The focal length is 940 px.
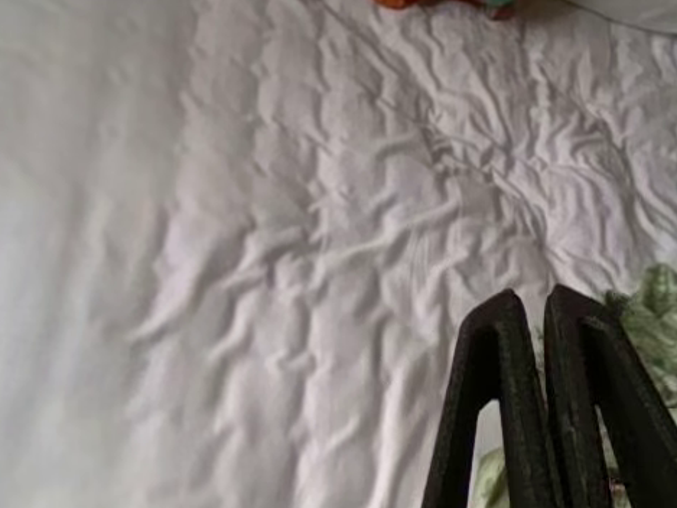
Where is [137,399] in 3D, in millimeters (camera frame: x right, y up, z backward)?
(-147, -109, -705)

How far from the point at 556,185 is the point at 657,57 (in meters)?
0.331

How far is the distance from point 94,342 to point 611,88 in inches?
27.98

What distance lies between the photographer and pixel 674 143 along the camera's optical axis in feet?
3.598

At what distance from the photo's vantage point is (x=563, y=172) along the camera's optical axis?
1.007m

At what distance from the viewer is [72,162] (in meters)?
0.823

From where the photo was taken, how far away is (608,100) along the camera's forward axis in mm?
1114

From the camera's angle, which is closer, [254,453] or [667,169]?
[254,453]

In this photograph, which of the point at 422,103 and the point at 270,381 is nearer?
the point at 270,381

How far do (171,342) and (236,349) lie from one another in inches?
1.99

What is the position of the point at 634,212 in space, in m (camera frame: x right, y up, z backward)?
(0.325, 0.045, -1.000)

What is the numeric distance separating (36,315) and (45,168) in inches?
5.70

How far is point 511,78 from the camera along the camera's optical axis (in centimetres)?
108.3

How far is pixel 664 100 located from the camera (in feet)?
3.765

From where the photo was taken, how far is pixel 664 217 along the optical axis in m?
1.014

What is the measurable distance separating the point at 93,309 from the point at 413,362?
0.263m

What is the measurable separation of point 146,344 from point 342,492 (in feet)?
0.621

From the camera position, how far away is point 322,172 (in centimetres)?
90.4

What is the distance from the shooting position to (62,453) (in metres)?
0.661

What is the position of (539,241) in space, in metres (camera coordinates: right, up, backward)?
(0.205, 0.012, -0.937)
